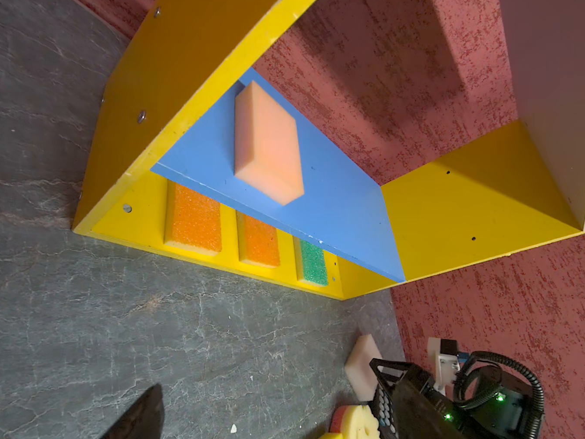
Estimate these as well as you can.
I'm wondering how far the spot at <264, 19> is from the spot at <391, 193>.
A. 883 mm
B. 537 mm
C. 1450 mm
B
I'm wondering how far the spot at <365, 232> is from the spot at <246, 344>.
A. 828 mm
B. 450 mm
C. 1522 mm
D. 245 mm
D
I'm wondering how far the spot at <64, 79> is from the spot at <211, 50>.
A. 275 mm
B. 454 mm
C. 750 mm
A
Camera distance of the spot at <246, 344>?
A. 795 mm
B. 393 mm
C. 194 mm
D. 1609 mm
B
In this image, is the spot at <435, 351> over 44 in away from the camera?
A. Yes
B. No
B
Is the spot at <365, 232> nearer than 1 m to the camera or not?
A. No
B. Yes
B
